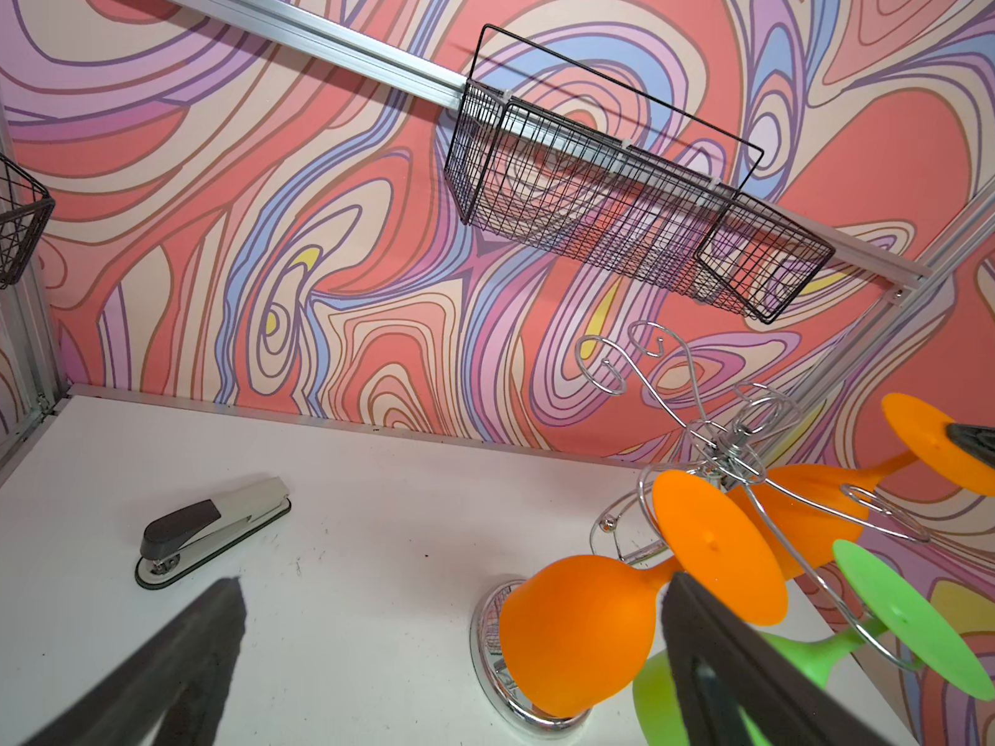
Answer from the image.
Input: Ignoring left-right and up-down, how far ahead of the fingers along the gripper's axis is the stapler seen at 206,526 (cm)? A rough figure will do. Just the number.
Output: 25
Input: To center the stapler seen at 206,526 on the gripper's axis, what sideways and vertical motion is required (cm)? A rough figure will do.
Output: 24 to the left, 23 down
